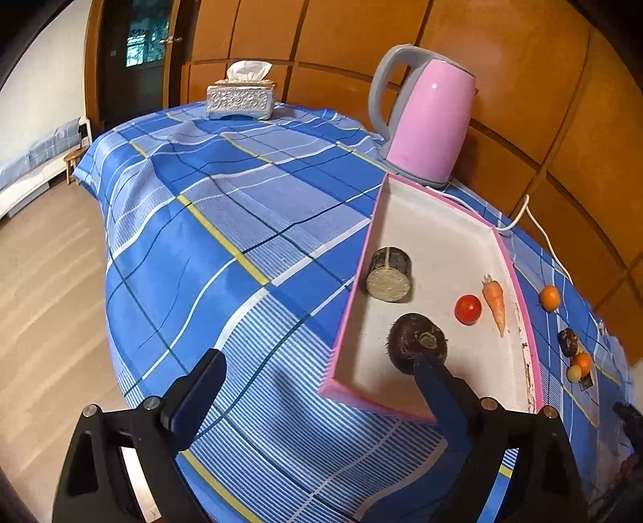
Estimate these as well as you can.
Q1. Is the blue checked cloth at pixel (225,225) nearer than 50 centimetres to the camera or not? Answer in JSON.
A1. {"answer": true}

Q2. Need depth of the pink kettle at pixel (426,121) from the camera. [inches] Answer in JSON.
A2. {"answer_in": 12.3}

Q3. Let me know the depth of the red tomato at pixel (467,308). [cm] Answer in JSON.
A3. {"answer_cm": 18.7}

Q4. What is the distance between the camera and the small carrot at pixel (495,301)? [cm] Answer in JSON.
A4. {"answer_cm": 21.3}

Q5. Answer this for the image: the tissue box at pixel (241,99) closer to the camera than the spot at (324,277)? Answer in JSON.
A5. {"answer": false}

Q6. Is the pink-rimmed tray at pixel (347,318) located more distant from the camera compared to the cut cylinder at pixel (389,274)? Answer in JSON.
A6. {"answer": false}

